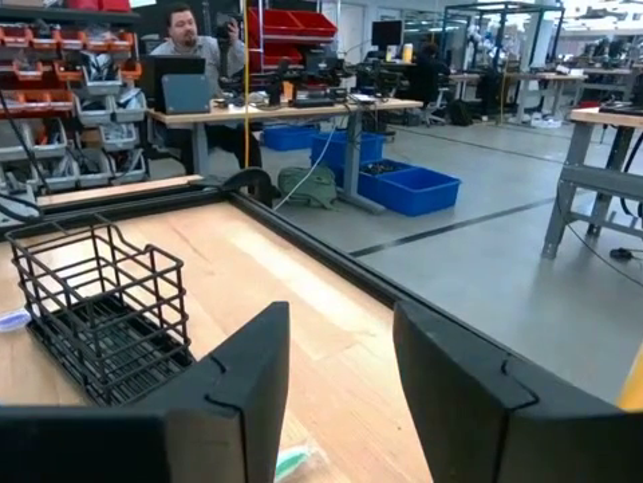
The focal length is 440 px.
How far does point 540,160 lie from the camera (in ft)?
15.65

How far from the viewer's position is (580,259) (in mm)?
2583

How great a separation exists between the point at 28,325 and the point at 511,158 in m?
5.09

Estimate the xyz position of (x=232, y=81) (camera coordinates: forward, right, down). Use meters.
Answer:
(2.594, -0.546, -0.973)

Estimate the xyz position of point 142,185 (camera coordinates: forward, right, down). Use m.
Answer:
(0.767, -0.326, -0.101)

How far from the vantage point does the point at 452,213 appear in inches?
126.64

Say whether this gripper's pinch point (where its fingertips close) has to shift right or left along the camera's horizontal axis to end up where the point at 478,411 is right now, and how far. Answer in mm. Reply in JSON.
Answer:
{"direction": "right", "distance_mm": 19}

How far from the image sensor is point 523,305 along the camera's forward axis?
2.10 metres

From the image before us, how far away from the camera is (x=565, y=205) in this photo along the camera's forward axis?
2468 mm

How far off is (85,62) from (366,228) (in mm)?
1849

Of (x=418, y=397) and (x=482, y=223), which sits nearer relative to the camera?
(x=418, y=397)

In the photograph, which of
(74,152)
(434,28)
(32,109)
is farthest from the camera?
(434,28)

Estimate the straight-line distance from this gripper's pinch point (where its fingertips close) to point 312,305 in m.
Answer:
0.34

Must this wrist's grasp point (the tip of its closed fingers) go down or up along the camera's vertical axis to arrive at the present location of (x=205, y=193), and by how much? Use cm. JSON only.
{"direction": "up", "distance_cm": 9.8}

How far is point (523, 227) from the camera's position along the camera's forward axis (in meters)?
3.01

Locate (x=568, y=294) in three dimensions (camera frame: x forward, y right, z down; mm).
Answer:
(2209, 1232, 265)

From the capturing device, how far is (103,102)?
6.467 ft

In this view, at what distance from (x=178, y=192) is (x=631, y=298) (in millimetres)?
2330

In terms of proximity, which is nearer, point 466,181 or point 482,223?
point 482,223

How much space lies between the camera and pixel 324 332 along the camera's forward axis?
1.326ft

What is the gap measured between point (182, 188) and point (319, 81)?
2426mm

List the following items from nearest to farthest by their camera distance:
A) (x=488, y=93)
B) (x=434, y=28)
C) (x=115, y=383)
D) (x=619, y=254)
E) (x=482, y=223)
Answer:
1. (x=115, y=383)
2. (x=619, y=254)
3. (x=482, y=223)
4. (x=434, y=28)
5. (x=488, y=93)

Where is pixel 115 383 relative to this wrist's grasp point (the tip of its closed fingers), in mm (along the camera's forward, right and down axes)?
(199, -157, 85)

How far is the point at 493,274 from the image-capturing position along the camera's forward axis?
7.780 feet

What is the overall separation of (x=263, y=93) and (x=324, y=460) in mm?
2586

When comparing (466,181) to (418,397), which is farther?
(466,181)

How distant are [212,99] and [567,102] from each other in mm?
5476
